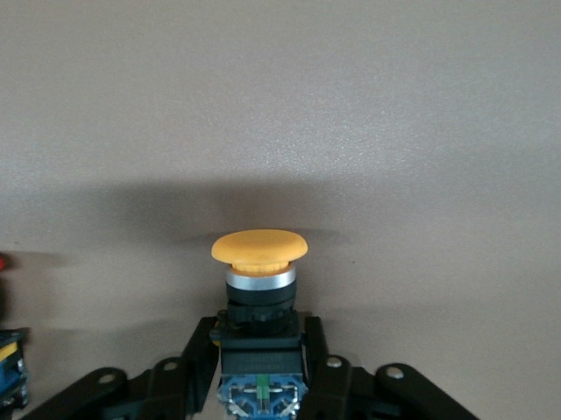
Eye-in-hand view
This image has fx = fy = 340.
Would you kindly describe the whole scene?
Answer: A push button with a rounded yellow-orange top, a silver ring and a dark body sits between the black arms of a gripper, with a translucent blue part below it. Behind it is a plain, light grey surface with soft shadows. Part of another object, with red, blue and yellow areas, shows at the left edge.
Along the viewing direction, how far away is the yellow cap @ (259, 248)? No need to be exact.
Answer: 14 centimetres.
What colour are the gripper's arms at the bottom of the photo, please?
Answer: They are black.
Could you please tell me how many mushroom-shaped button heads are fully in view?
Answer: There is one mushroom-shaped button head fully in view.
